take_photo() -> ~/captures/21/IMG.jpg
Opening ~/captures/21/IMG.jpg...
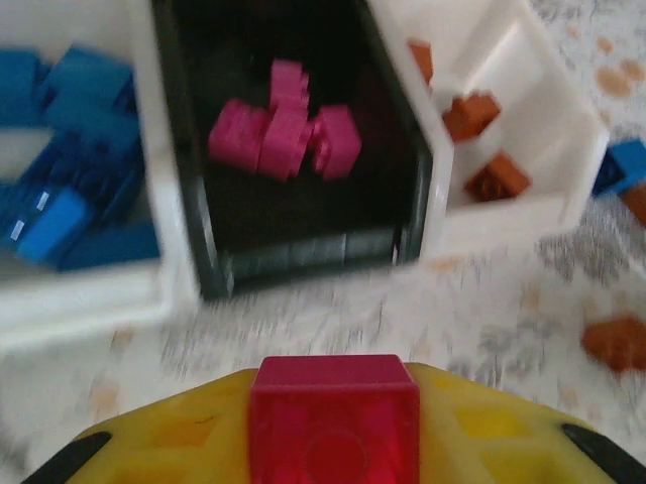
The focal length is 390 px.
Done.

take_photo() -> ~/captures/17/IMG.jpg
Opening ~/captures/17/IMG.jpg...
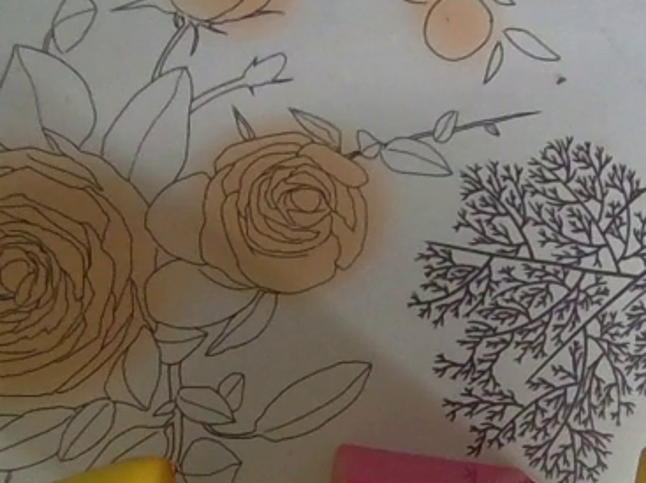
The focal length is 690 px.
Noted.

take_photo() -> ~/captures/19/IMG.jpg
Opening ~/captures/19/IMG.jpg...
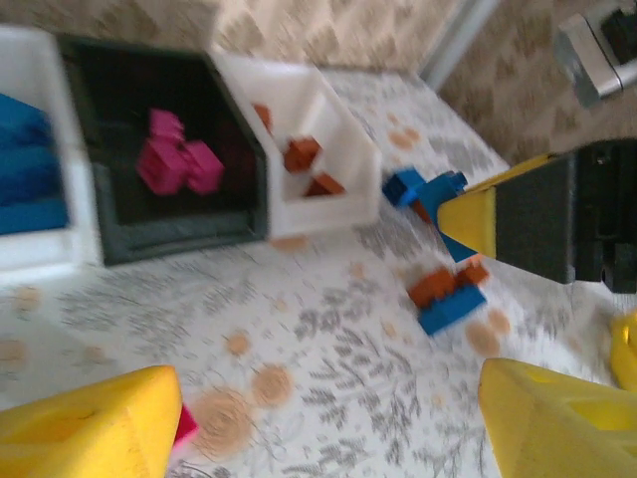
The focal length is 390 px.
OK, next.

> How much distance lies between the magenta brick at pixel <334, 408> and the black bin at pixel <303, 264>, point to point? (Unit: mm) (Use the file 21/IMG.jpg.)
Looks like 133 millimetres.
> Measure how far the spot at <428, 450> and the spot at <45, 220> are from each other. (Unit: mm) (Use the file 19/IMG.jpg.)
I get 305 millimetres.
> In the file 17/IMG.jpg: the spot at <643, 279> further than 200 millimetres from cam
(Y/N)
N.
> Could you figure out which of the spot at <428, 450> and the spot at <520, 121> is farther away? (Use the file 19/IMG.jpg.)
Probably the spot at <520, 121>.
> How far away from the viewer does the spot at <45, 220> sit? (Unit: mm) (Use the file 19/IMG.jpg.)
I'd estimate 238 millimetres.
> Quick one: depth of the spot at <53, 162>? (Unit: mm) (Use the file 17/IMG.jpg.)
About 110 millimetres from the camera.
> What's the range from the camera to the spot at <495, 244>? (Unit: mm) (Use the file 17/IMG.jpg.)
Roughly 113 millimetres from the viewpoint.
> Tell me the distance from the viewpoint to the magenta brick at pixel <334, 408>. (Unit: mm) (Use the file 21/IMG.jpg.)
Somewhere near 71 millimetres.
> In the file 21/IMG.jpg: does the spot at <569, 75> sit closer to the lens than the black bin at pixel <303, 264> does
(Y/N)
N.
